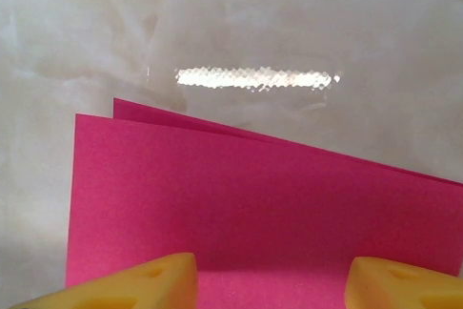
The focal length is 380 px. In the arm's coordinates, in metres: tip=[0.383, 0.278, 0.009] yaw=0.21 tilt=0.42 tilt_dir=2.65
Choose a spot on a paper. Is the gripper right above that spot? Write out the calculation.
Paper: pixel (274, 216)
Where the gripper would land: (282, 265)
Gap right in the image ≈ -0.002 m
Gap up in the image ≈ 0.014 m
Image right, in the arm's axes = (cos(yaw), sin(yaw)) = (cos(0.21), sin(0.21)) = (0.978, 0.208)
Image up, in the arm's axes = (-sin(yaw), cos(yaw)) = (-0.208, 0.978)
Move = gap right * image right + gap up * image up = -0.002 * (0.978, 0.208) + 0.014 * (-0.208, 0.978) = (-0.005, 0.013) m
Goal = tip + move = (0.383, 0.278) + (-0.005, 0.013) = (0.378, 0.291) m
Length of the move = sqrt((-0.005)^2 + 0.013^2) = 0.014 m
Lined up (within 0.02 m)? 0.014 < 0.02, so yes
